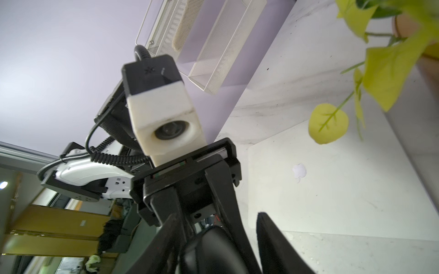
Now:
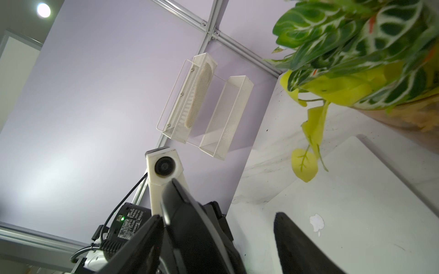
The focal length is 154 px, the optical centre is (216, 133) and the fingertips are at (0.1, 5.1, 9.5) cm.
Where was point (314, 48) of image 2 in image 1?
out of view
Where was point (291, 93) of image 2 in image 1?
[360, 15]
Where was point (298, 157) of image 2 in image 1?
[323, 115]
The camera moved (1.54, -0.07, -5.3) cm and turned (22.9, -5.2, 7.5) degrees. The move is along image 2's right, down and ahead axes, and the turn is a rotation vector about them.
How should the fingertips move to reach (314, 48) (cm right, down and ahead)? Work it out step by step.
In image 1: out of view, so can't triangulate
Depth ~ 13.7 cm
Right of the camera ~ 8.7 cm
Down from the camera ~ -7.1 cm
From the fingertips = (right, down, depth) - fingertips = (8.7, -7.1, 13.7) - (0.1, 5.1, 9.5) = (8.6, -12.2, 4.2) cm
Between the fingers? no
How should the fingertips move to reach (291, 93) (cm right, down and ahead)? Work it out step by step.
In image 1: (360, 15)
Lens distortion: small
Corrected for the turn = (360, 15) rotated by (-22.9, 5.2, -7.5) degrees = (343, 73)
Shift in x = 343 - 291 = 52 px
Pixels from centre = 343 - 216 = 127 px
Depth = (focal length * move right - pixels from centre * move ahead) / shift = (154 * 1.54 - 127 * (-5.3)) / 52 = (237.16 - (-673.1)) / 52 = 910.26 / 52 = 17.5 cm
Right of the camera ~ 8.5 cm
Down from the camera ~ -4.2 cm
From the fingertips = (right, down, depth) - fingertips = (8.5, -4.2, 17.5) - (0.1, 5.1, 9.5) = (8.4, -9.3, 8.0) cm
Between the fingers? no
